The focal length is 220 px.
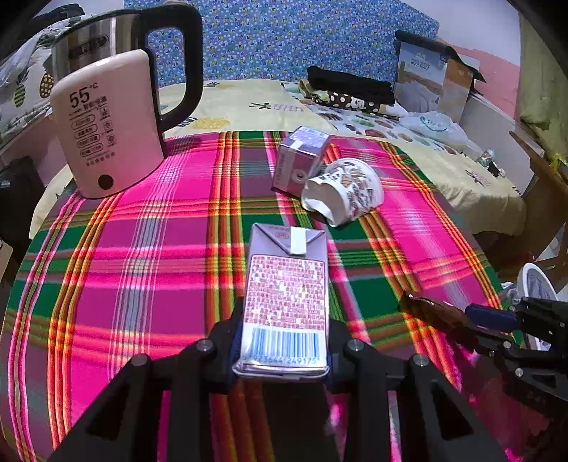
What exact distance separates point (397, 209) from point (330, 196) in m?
0.101

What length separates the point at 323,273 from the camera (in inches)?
3.67

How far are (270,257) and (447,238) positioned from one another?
0.236 metres

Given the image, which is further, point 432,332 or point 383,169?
point 383,169

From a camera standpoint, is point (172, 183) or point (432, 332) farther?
point (172, 183)

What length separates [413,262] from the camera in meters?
0.182

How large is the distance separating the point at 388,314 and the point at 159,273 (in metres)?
0.174

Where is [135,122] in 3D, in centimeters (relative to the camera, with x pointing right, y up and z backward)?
(-16.3, 12.4, -18.6)

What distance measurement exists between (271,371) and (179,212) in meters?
0.172

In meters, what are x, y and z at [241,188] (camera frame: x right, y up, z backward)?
(-0.044, 0.044, -0.227)

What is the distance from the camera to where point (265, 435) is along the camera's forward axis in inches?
3.28

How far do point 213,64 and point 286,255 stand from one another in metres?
1.303

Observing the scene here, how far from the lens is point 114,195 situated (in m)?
0.206

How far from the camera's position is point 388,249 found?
19.0 cm

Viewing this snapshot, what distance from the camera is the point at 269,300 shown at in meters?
0.083

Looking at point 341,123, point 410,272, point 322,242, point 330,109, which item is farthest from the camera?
point 330,109

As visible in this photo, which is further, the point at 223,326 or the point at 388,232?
the point at 388,232

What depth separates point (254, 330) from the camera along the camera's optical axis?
2.93 inches

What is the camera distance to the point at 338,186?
0.185 metres

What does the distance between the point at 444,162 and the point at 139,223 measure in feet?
2.926

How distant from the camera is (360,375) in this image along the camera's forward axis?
0.059 m

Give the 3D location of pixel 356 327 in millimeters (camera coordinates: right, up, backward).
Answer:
(50, -65, -136)

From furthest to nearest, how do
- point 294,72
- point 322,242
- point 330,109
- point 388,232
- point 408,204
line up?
point 294,72 > point 330,109 > point 408,204 > point 388,232 > point 322,242
